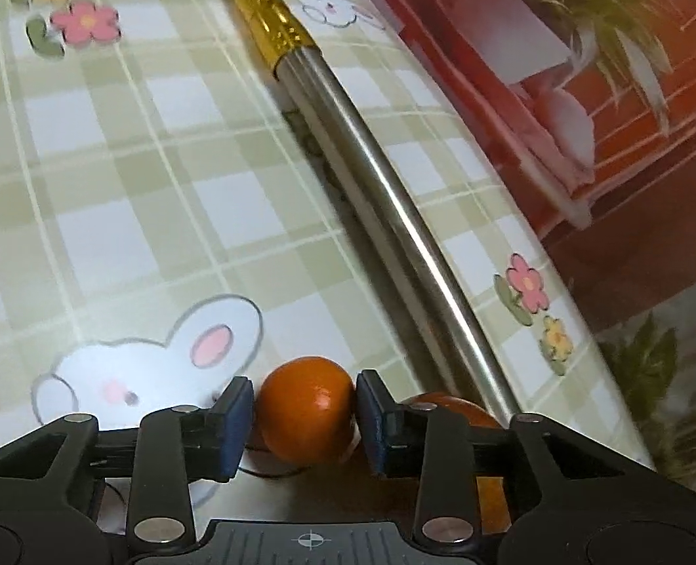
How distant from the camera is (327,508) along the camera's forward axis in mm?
172

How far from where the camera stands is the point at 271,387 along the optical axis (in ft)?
0.48

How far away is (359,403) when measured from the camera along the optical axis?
136mm

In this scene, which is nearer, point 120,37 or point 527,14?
point 120,37

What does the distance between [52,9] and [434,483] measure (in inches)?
10.95

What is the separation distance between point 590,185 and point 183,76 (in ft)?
1.33

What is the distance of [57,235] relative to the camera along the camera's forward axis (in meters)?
0.16

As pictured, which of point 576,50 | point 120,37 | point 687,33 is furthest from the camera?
point 576,50

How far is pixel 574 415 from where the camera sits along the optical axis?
0.27 m

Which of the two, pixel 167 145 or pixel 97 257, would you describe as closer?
pixel 97 257

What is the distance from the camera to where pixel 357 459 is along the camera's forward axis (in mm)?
185

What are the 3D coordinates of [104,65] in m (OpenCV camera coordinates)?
(-0.118, -0.107, 0.203)

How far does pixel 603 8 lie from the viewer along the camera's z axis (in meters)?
0.36

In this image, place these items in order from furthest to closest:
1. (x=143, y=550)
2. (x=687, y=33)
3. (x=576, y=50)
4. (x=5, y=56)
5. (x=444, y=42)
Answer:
(x=444, y=42) > (x=576, y=50) > (x=687, y=33) > (x=5, y=56) > (x=143, y=550)

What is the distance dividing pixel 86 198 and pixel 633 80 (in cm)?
45.5

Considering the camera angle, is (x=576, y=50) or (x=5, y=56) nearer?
(x=5, y=56)

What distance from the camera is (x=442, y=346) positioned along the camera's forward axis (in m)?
0.21

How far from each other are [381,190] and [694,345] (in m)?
0.42

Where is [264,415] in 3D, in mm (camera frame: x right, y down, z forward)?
(-25, 40, 143)

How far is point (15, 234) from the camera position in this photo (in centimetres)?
15.2

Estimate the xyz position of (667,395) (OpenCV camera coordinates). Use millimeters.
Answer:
(360, 126, 456)

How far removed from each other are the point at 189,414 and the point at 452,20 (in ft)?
1.69

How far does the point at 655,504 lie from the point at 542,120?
0.48 meters
